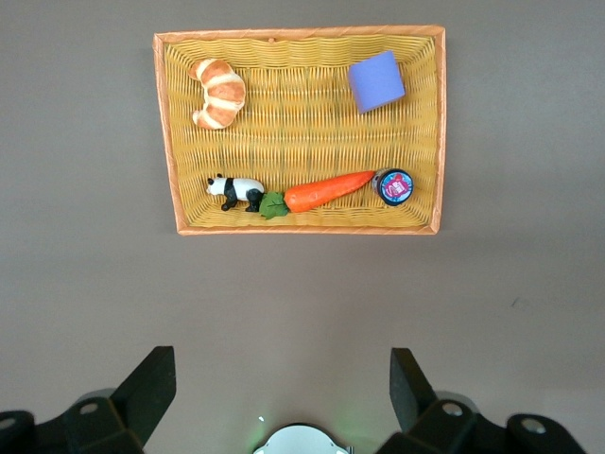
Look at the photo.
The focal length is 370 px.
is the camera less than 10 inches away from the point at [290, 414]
no
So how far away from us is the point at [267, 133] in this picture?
22.7 inches
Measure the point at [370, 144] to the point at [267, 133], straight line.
6.4 inches
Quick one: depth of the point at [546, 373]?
25.8 inches
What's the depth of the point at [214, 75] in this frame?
20.4 inches
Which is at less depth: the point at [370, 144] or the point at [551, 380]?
the point at [370, 144]
